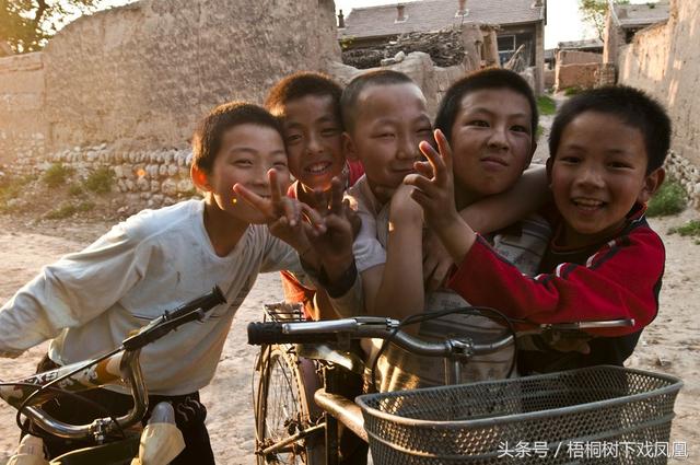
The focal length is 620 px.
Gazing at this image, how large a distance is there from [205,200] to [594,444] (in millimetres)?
1460

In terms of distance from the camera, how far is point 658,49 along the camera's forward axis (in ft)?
37.9

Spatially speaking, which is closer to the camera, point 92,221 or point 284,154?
point 284,154

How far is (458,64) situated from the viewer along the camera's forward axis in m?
11.6

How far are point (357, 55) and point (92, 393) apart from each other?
31.9 feet

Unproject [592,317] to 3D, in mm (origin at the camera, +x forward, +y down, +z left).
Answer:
(1290, 178, -507)

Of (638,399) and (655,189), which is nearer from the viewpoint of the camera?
(638,399)

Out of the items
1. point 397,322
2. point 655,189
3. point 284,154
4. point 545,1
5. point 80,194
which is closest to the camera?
point 397,322

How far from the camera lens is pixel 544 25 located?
30547mm

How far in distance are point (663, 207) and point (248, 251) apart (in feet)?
23.7

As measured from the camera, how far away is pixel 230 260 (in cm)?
204

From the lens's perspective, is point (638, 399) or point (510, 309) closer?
point (638, 399)

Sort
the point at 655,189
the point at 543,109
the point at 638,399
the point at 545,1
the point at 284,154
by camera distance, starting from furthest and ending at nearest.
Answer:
the point at 545,1 → the point at 543,109 → the point at 284,154 → the point at 655,189 → the point at 638,399

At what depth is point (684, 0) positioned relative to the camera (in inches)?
361

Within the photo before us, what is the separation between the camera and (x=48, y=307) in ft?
5.91

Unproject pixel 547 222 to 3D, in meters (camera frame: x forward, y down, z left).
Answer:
(1.69, -0.03, -0.54)

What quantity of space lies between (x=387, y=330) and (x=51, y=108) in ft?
36.0

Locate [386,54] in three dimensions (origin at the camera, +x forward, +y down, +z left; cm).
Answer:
(1089, -315, -65)

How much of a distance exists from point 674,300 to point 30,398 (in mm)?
5034

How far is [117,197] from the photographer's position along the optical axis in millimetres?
9898

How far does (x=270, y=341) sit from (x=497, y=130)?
807 mm

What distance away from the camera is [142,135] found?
9.59 meters

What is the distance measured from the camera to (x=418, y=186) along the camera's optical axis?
4.18 feet
